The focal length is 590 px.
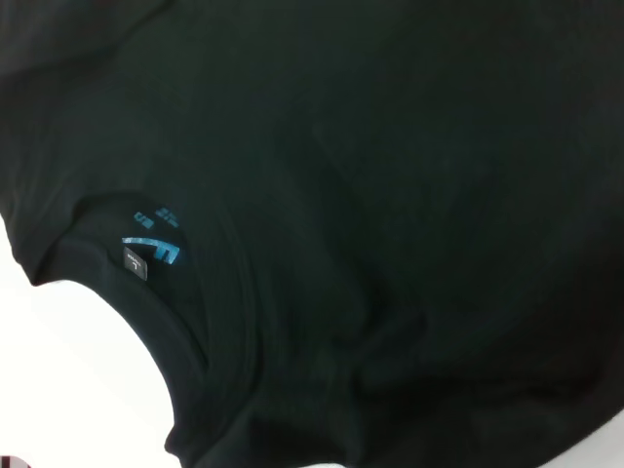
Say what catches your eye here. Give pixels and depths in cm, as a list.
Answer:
- collar [147, 312]: 26.2 cm
- logo [156, 238]: 26.5 cm

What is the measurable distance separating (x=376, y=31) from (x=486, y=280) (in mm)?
100

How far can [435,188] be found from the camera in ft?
0.679

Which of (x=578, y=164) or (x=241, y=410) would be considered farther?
(x=241, y=410)

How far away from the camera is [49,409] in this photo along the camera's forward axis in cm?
32.6

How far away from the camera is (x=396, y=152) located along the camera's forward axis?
0.215 metres

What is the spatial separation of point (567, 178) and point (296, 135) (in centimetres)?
10.1

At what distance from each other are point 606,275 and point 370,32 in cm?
11.9

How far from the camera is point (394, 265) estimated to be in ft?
0.702

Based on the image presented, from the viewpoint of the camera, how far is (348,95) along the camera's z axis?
0.741ft

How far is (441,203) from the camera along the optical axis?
205mm

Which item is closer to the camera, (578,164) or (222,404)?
(578,164)

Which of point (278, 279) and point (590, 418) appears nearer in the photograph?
point (590, 418)

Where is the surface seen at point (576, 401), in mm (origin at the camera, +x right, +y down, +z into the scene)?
(78, 50, 179)

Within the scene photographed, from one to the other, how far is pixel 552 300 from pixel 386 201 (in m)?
0.066

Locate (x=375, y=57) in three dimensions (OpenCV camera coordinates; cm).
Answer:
(2.1, -6.7, 22.1)

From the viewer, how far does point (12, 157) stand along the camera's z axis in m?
0.333

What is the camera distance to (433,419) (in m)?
0.204
